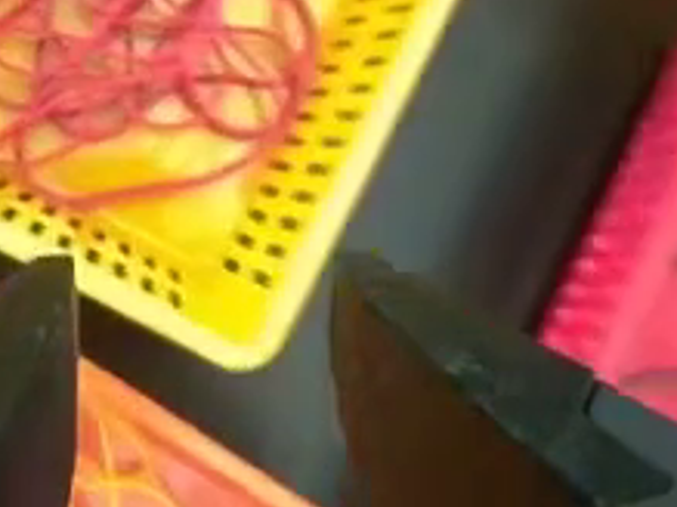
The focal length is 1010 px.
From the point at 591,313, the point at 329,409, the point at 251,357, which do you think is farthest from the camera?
the point at 329,409

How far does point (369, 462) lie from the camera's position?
9.9 centimetres

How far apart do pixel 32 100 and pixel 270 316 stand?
0.297 feet

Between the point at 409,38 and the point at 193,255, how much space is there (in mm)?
82

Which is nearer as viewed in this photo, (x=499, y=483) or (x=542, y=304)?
(x=499, y=483)

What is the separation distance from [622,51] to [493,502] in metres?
0.244

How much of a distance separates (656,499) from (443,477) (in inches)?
0.82

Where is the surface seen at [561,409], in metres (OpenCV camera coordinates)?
(0.015, 0.010, 0.076)

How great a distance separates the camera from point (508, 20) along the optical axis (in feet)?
0.954

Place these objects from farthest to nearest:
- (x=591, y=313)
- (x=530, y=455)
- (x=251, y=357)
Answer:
(x=591, y=313), (x=251, y=357), (x=530, y=455)

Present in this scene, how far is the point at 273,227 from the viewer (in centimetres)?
24.2

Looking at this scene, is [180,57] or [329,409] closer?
[180,57]

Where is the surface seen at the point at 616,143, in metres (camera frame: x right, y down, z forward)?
(0.074, -0.031, 0.299)

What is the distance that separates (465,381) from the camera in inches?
3.15

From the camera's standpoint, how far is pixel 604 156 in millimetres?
299

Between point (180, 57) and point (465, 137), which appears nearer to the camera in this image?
point (180, 57)

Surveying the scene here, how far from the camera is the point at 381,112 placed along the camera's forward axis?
220 mm

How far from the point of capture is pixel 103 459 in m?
0.259

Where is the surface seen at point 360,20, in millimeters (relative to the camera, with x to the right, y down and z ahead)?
(5, -59, 259)

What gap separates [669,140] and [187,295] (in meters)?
0.122

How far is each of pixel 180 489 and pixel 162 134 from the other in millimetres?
92

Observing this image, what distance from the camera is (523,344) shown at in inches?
3.42

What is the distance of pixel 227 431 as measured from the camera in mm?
276
